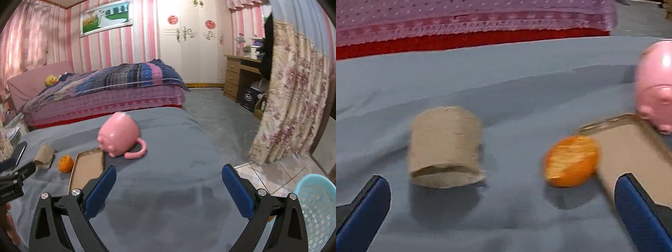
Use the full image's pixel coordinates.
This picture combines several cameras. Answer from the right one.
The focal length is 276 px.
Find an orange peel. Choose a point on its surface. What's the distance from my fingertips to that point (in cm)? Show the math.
Where the fingertips would meet: pixel (500, 172), depth ≈ 13.1 cm
Orange peel: pixel (572, 161), depth ≈ 18.7 cm
Ahead = object depth - fingertip depth = 18.7 - 13.1 = 5.6 cm
Right of the fingertips ≈ 5.1 cm
Down from the fingertips ≈ 0.8 cm
Distance = sqrt(ahead^2 + right^2 + down^2) = sqrt(5.6^2 + 5.1^2 + 0.8^2) = 7.6 cm
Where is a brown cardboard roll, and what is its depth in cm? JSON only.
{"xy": [446, 148], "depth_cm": 18.3}
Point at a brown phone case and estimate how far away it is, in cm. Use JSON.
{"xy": [648, 170], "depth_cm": 19.8}
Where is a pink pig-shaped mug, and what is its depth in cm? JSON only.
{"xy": [670, 94], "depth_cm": 20.5}
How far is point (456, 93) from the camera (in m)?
0.250
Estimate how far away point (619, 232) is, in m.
0.161
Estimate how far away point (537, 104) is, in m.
0.262
